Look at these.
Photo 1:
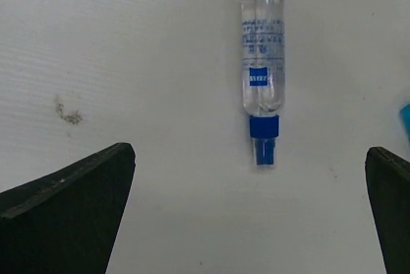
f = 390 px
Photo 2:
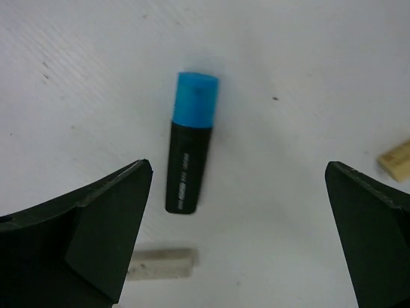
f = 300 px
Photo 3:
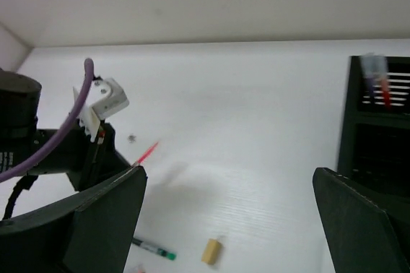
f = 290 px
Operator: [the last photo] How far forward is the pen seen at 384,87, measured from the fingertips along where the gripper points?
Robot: 19.1 cm.
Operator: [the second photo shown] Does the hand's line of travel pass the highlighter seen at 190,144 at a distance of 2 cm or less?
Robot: No.
